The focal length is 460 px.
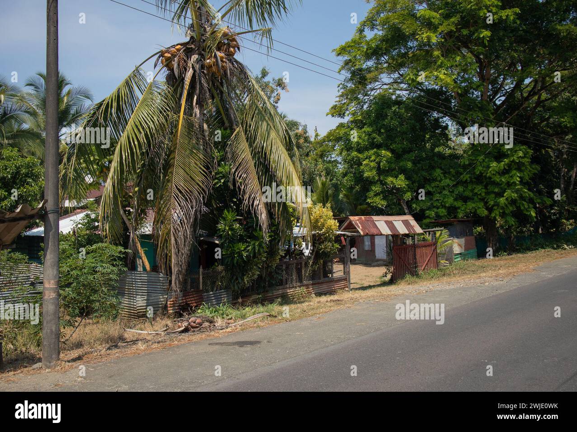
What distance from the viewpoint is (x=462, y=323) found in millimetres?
9242

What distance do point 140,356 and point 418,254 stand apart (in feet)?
45.1

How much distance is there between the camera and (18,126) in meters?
23.0

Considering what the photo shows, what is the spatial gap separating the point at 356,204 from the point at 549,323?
20.3 m

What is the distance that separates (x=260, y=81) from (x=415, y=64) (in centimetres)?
1064

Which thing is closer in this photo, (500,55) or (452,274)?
(452,274)

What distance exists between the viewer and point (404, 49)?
24684 mm

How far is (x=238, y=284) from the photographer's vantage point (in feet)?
38.5

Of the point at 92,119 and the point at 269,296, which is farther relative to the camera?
the point at 269,296

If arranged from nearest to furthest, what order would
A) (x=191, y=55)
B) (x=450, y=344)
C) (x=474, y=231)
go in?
(x=450, y=344) < (x=191, y=55) < (x=474, y=231)

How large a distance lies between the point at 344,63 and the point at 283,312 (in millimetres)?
18456

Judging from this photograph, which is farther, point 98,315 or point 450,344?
point 98,315

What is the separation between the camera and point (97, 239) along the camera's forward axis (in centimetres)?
1278

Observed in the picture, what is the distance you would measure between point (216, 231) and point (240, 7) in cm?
555

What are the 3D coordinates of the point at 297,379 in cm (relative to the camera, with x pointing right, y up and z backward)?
(12, -217, -611)

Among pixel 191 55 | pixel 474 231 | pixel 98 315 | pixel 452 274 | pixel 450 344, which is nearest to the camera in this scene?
pixel 450 344

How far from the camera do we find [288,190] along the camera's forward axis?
433 inches

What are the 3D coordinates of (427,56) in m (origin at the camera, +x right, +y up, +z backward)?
(7.11, 8.19, -23.59)

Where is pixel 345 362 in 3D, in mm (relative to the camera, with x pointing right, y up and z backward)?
(855, -2178, -6852)

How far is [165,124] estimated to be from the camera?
33.8 feet

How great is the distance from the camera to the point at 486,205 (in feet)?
82.0

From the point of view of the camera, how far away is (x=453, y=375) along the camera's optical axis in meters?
6.01

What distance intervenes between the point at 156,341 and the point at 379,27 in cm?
2225
